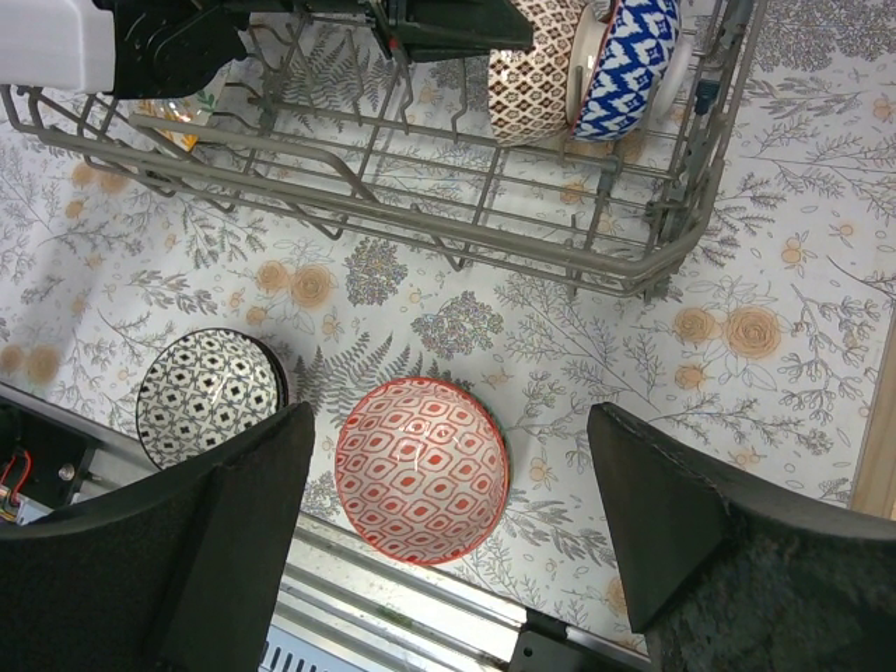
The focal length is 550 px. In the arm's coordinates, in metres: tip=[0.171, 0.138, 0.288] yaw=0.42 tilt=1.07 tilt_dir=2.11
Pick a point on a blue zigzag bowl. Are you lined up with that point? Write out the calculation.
Blue zigzag bowl: at (639, 41)
Going straight down, the gripper lands at: (534, 432)
Error right in the picture ≈ 0.076 m
Error up in the picture ≈ 0.217 m
Picture right, in the arm's axes = (cos(yaw), sin(yaw)) = (cos(0.42), sin(0.42)) = (0.913, 0.408)
Picture up, in the arm's axes = (-sin(yaw), cos(yaw)) = (-0.408, 0.913)
Move = error right × picture right + error up × picture up = 0.076 × (0.913, 0.408) + 0.217 × (-0.408, 0.913) = (-0.019, 0.229) m
Target = tip + move = (0.171, 0.138) + (-0.019, 0.229) = (0.152, 0.367) m
Length of the move = √((-0.019)² + 0.229²) = 0.230 m
Lined up (within 0.02 m)? 0.230 ≥ 0.02, so no
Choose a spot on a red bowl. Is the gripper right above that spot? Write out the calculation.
Red bowl: at (422, 455)
Going straight down, the gripper lands at: (534, 432)
Error right in the picture ≈ -0.074 m
Error up in the picture ≈ -0.017 m
Picture right, in the arm's axes = (cos(yaw), sin(yaw)) = (cos(0.42), sin(0.42)) = (0.913, 0.408)
Picture up, in the arm's axes = (-sin(yaw), cos(yaw)) = (-0.408, 0.913)
Move = error right × picture right + error up × picture up = -0.074 × (0.913, 0.408) + (-0.017) × (-0.408, 0.913) = (-0.061, -0.046) m
Target = tip + move = (0.171, 0.138) + (-0.061, -0.046) = (0.110, 0.092) m
Length of the move = √((-0.061)² + (-0.046)²) = 0.076 m
Lined up (within 0.02 m)? 0.076 ≥ 0.02, so no
